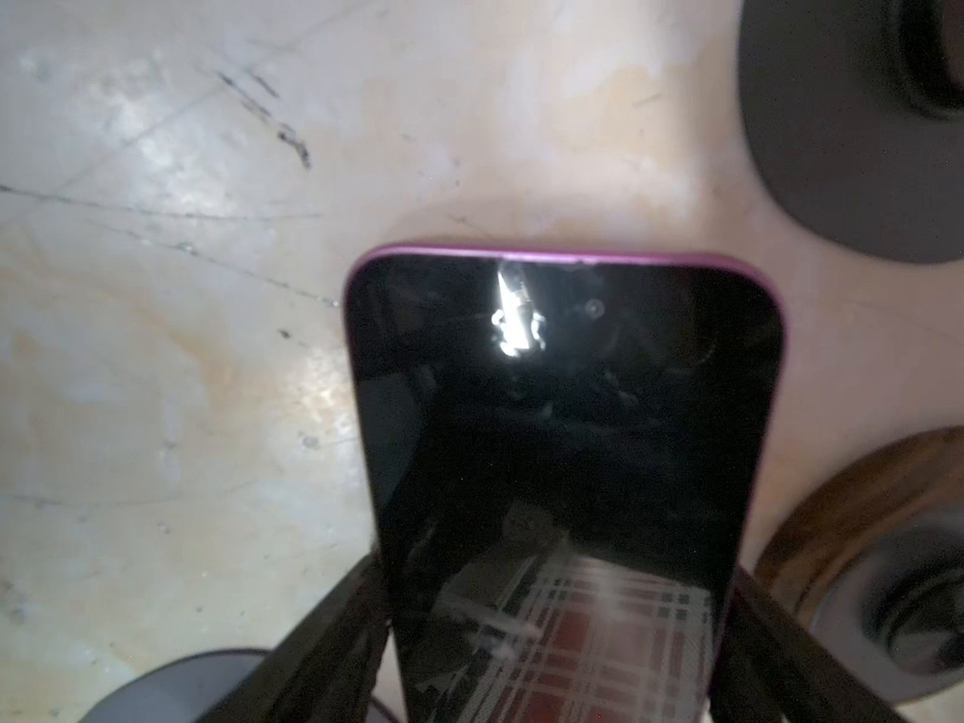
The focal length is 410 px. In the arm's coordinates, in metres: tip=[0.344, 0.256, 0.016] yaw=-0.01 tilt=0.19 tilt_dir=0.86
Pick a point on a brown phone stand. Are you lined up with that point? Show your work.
Brown phone stand: at (955, 463)
Going straight down, the gripper lands at: (532, 561)
Gap right in the picture ≈ 0.099 m
Gap up in the picture ≈ 0.025 m
Picture right, in the arm's axes = (cos(yaw), sin(yaw)) = (cos(-0.01), sin(-0.01)) = (1.000, -0.010)
Picture up, in the arm's axes = (-sin(yaw), cos(yaw)) = (0.010, 1.000)
Move = gap right × picture right + gap up × picture up = 0.099 × (1.000, -0.010) + 0.025 × (0.010, 1.000) = (0.099, 0.024) m
New position = tip + move = (0.344, 0.256) + (0.099, 0.024) = (0.443, 0.280) m
Distance to move = √(0.099² + 0.024²) = 0.102 m
Lined up (within 0.02 m)? 0.102 ≥ 0.02, so no
